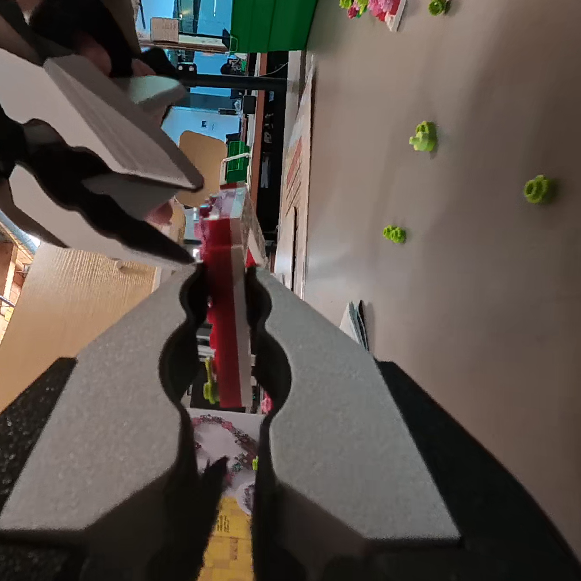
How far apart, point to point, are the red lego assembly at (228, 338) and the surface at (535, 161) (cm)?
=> It's about 10.4 centimeters.
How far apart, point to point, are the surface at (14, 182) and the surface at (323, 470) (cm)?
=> It's about 18.8 centimeters.
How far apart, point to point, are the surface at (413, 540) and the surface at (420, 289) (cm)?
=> It's about 15.9 centimeters.
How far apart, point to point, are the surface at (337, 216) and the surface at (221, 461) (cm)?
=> It's about 29.8 centimeters.
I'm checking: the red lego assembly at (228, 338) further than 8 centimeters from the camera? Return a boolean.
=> True
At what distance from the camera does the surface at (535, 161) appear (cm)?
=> Approximately 15.1 centimeters.
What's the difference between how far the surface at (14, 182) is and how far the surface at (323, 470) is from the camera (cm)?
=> Around 11.7 centimeters deeper.
